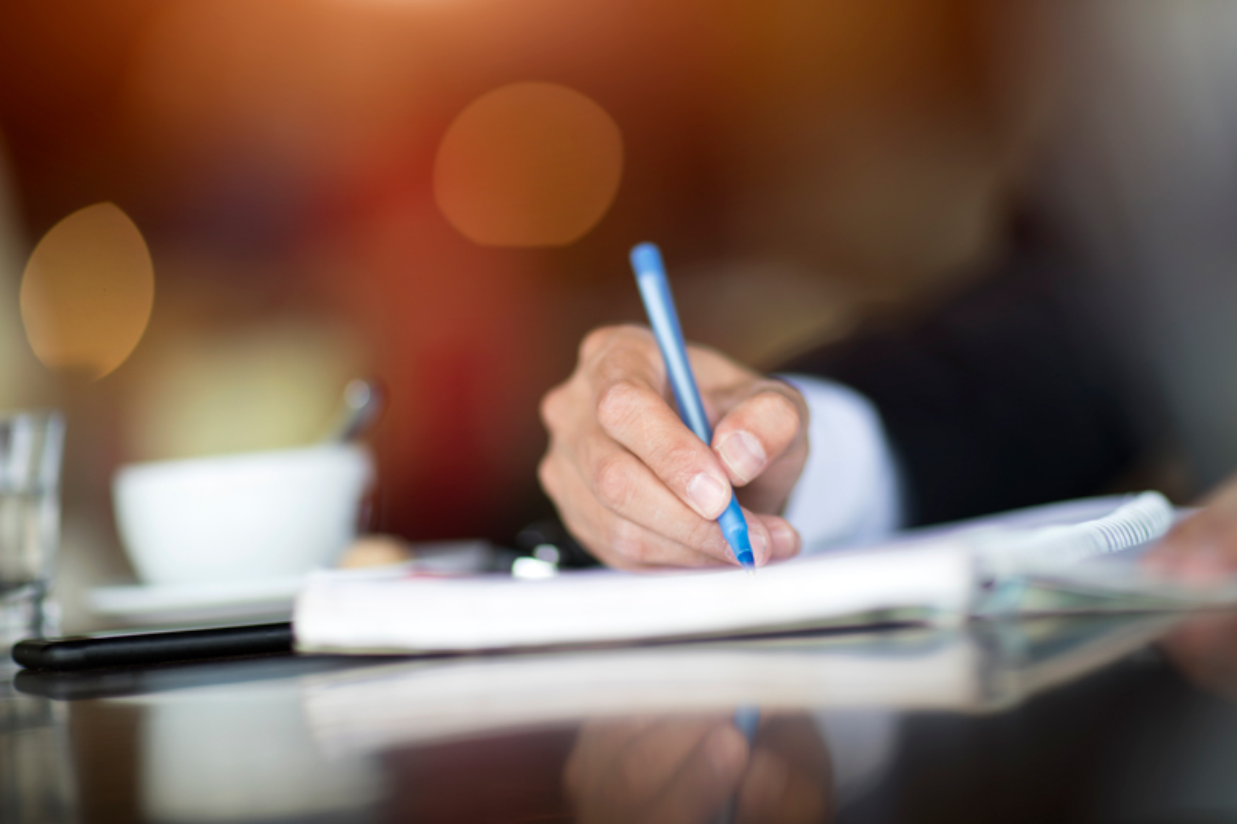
The length of the blue pen is what? Tell me briefly. Roughly 122 mm.
need width of the blue pen
Tell me briefly. 8 mm, roughly.
In this picture, how far from the camera is the black smartphone? Tell me briefly. It's roughly 398 mm from the lens.
I'm trying to figure out if the blue pen or the white coffee cup is closer to the camera. Which? Tell me briefly. The blue pen is closer to the camera.
